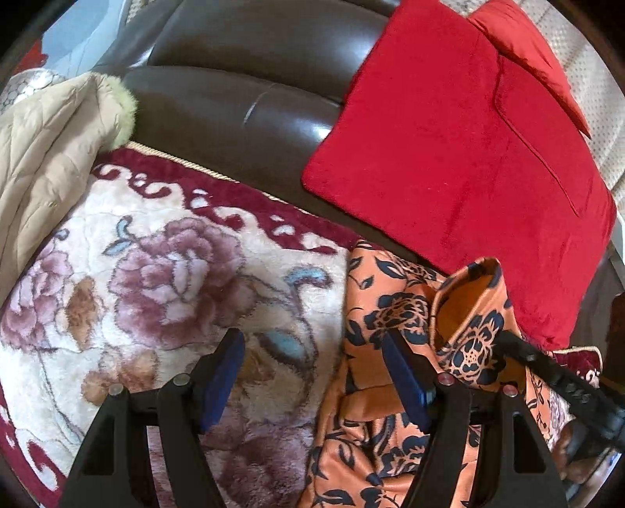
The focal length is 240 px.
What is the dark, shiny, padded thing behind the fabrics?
It looks like a dark brown leather-like sofa.
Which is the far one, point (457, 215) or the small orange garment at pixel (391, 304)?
point (457, 215)
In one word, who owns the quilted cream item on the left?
Unknown
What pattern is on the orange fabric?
Dark floral and leaf print
